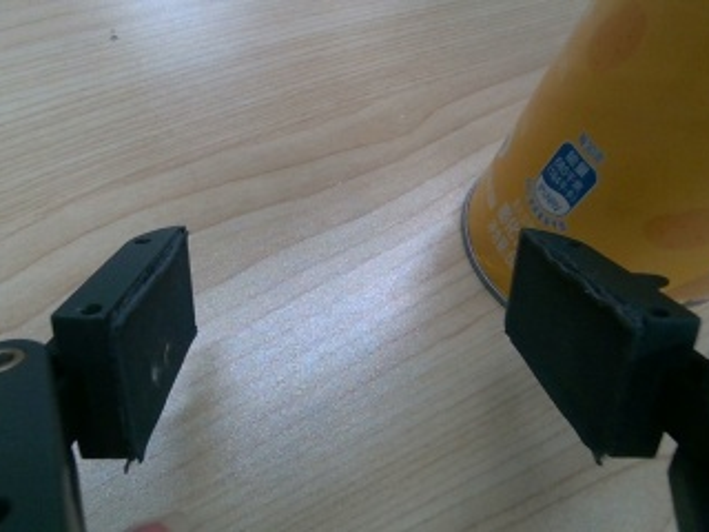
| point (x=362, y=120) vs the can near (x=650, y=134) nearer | can near (x=650, y=134) |
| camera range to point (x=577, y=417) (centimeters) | 9 |
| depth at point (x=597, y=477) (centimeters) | 12 |
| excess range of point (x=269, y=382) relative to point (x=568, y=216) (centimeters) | 2 |
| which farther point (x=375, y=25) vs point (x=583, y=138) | point (x=375, y=25) |
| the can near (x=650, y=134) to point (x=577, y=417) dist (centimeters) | 5 |
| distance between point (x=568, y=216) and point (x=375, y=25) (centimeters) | 13 |
